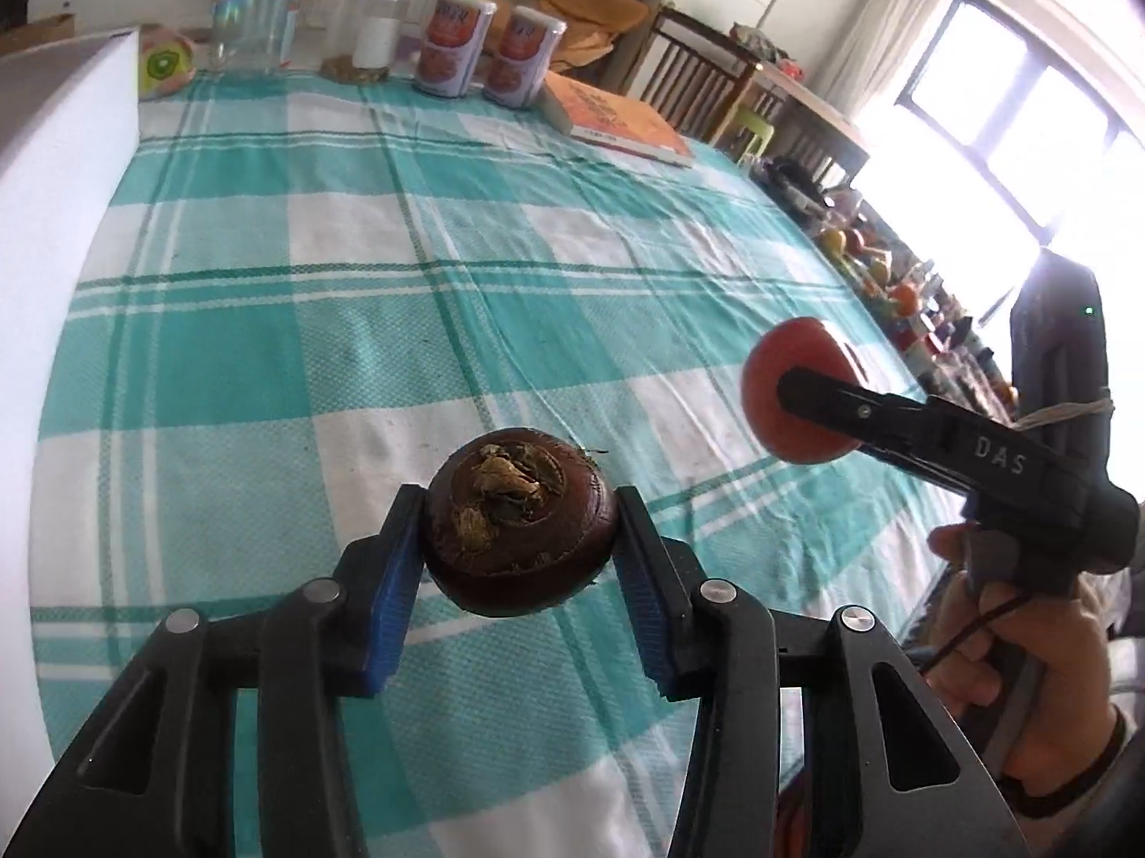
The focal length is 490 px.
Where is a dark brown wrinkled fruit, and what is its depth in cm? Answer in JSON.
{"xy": [520, 510], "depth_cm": 10.2}
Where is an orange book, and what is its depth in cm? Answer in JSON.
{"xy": [594, 116], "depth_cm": 52.2}
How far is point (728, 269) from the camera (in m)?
0.438
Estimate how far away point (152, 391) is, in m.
0.174
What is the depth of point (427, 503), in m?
0.108
